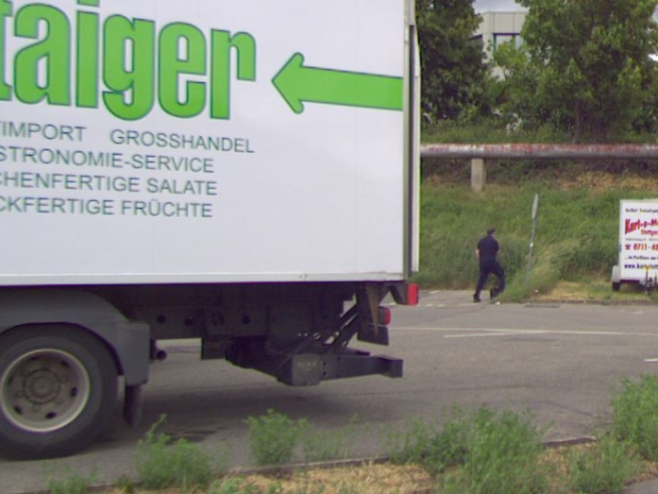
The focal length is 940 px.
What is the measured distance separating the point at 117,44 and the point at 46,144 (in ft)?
2.28

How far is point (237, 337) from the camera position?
26.3 ft

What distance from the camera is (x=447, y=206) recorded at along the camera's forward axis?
1226 inches

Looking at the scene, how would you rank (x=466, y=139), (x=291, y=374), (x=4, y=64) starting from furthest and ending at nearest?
(x=466, y=139), (x=291, y=374), (x=4, y=64)

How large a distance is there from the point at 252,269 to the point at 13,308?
135cm

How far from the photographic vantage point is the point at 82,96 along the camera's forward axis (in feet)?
19.5

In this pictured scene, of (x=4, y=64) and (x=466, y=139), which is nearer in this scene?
(x=4, y=64)

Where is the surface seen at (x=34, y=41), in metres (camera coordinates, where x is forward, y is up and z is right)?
(5.82, 1.12, -1.60)

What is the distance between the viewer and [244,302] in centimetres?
710

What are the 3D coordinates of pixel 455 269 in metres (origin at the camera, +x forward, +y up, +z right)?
(27.06, -0.64, 3.69)

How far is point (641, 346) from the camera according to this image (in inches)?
434

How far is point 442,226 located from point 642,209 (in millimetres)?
8461

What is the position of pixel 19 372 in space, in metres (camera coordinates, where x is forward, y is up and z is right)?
(6.14, -0.72, -1.77)

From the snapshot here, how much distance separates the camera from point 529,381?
27.9ft

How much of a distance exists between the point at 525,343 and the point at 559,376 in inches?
116

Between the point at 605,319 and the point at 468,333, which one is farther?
the point at 605,319

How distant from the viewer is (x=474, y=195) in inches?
1259

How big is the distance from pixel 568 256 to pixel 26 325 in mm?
22037

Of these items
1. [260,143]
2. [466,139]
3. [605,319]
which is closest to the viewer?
[260,143]

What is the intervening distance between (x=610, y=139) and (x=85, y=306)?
29.3 metres

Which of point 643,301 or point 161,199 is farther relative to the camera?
point 643,301

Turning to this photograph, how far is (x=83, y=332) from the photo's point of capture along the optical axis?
6.06m

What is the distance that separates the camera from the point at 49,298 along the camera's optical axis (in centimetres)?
597
